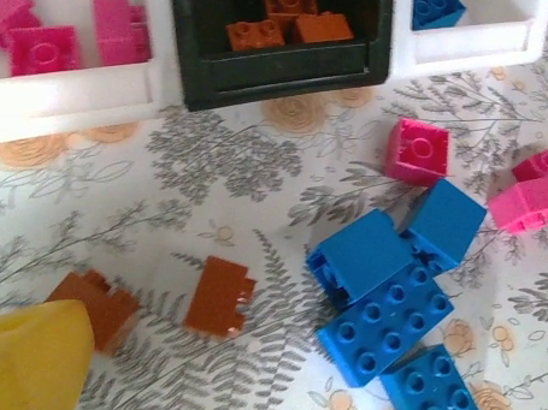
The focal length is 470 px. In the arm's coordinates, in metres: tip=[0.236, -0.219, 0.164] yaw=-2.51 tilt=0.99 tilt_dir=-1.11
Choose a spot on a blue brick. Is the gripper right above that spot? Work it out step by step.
Blue brick: pixel (387, 322)
Spot straight below the gripper: (242, 374)
Gap right in the picture: about 0.065 m
Gap up in the picture: about 0.022 m
Picture right, in the arm's axes = (cos(yaw), sin(yaw)) = (cos(-2.51), sin(-2.51)) = (-0.807, -0.590)
Picture up, in the arm's axes = (-sin(yaw), cos(yaw)) = (0.590, -0.807)
Move = gap right * picture right + gap up * picture up = 0.065 * (-0.807, -0.590) + 0.022 * (0.590, -0.807) = (-0.039, -0.056) m
New position = tip + move = (0.236, -0.219) + (-0.039, -0.056) = (0.197, -0.275) m
Distance to move = sqrt((-0.039)^2 + (-0.056)^2) = 0.068 m
Lined up (within 0.02 m)? 0.068 >= 0.02, so no
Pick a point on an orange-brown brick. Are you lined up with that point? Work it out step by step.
Orange-brown brick: pixel (111, 310)
Spot straight below the gripper: (242, 374)
Gap right in the picture: about -0.058 m
Gap up in the picture: about 0.020 m
Picture right, in the arm's axes = (cos(yaw), sin(yaw)) = (cos(-2.51), sin(-2.51)) = (-0.807, -0.590)
Picture up, in the arm's axes = (-sin(yaw), cos(yaw)) = (0.590, -0.807)
Move = gap right * picture right + gap up * picture up = -0.058 * (-0.807, -0.590) + 0.020 * (0.590, -0.807) = (0.059, 0.018) m
New position = tip + move = (0.236, -0.219) + (0.059, 0.018) = (0.295, -0.201) m
Distance to move = sqrt(0.059^2 + 0.018^2) = 0.062 m
Lined up (within 0.02 m)? 0.062 >= 0.02, so no
